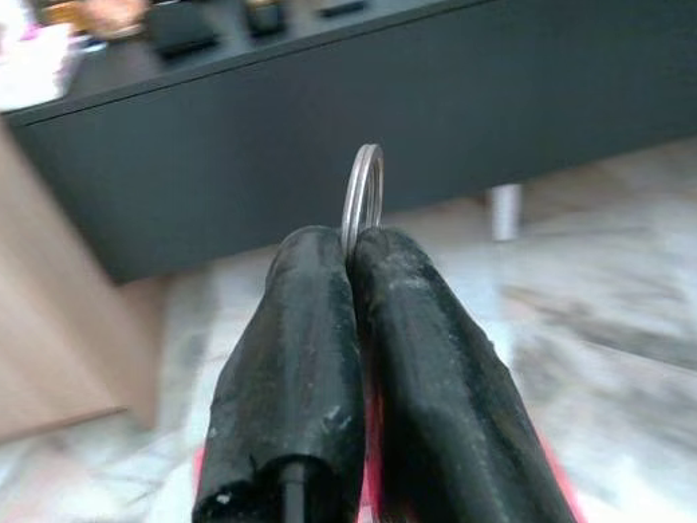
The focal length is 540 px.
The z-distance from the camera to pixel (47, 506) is 0.904 m.
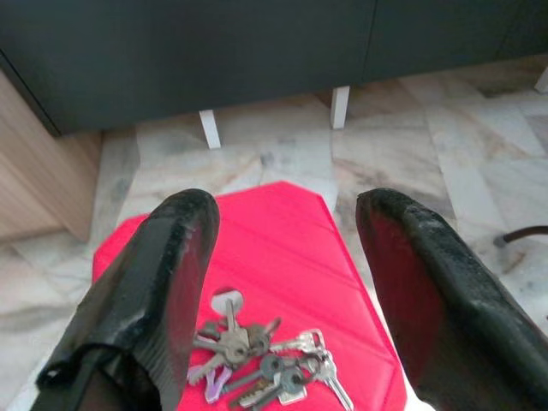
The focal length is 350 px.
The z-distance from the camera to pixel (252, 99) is 0.878 m.
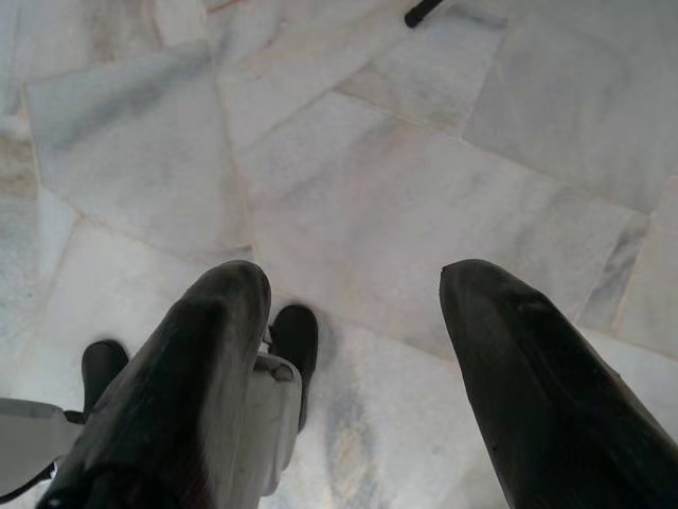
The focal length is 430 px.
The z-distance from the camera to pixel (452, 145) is 0.680 m.
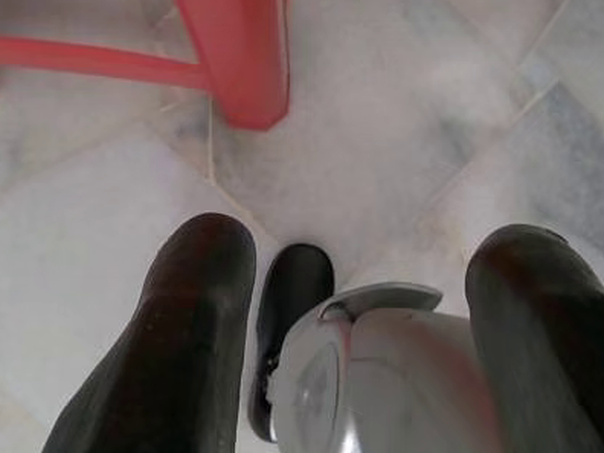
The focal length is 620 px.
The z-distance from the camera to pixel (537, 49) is 0.671 m.
